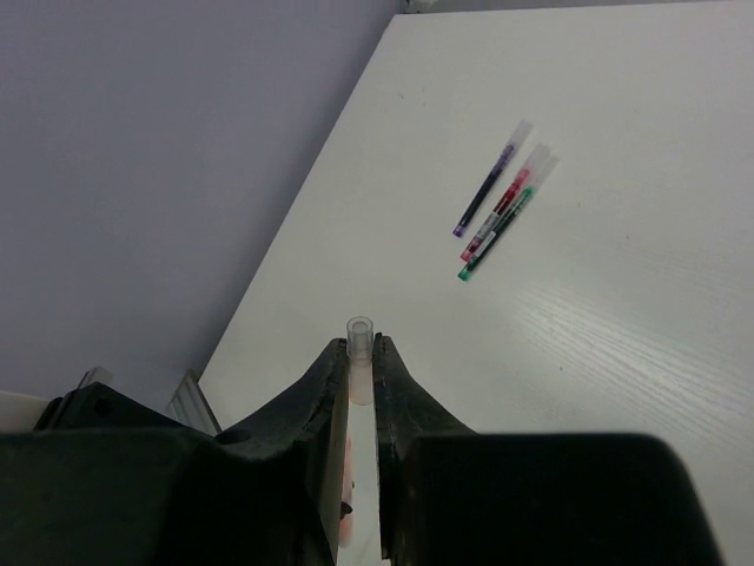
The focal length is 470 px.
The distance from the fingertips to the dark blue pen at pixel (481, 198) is 0.384 m.
